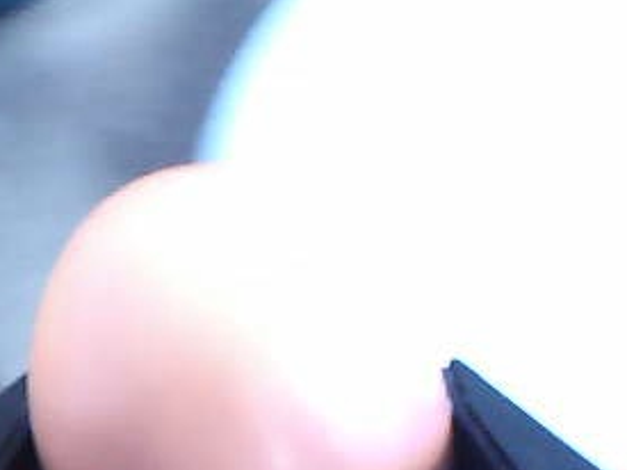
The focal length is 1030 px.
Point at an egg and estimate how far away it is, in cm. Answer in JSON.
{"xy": [242, 416], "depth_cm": 9.0}
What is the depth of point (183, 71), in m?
0.351
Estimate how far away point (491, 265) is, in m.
0.290
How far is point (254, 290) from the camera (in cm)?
9.4
